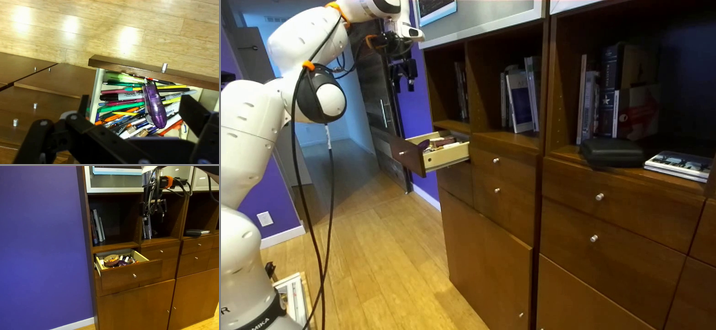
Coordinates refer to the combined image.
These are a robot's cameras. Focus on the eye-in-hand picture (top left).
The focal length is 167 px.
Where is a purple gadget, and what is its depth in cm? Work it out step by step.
Location: (156, 108)
Edges: (152, 81), (157, 128)
Size in pixels = √((157 − 152)² + (128 − 81)²) = 47 px
Real size ≈ 11.7 cm
Depth = focal length × real size ÷ size in pixels = 167 × 11.7 ÷ 47 = 41.6 cm
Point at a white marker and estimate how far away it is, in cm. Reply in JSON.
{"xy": [173, 109], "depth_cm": 45.5}
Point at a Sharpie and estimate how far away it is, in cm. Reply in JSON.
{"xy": [124, 96], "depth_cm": 45.9}
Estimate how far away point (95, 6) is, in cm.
127.5
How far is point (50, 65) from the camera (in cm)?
120.3
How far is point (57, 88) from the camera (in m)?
0.77
